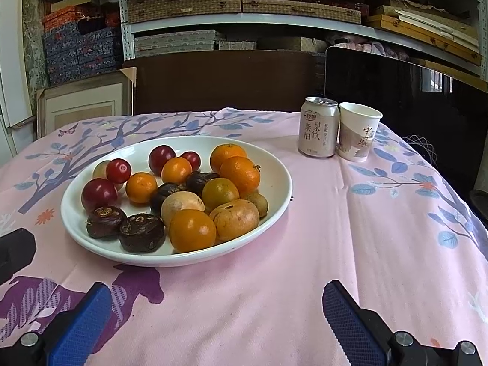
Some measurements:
Operator: Moving the paper cup away from the photo's centre by pushing: which side is the pusher on, left or right?
Robot: left
Operator: Which side of the orange @ (191, 229), right or left from the camera's view, is farther from the paper cup for a hand to reach in?
Robot: left
Operator: Which of the paper cup or the orange @ (191, 229) has the larger y coordinate if y increases downward in the image?
Robot: the orange
Operator: If the camera faces along -z, as in OpenGL, which would have the smaller z coordinate, the paper cup or the orange @ (191, 229)?
Robot: the paper cup
Operator: To get the paper cup sharp after focusing on the orange @ (191, 229), would the focus have to move farther out?
Robot: yes
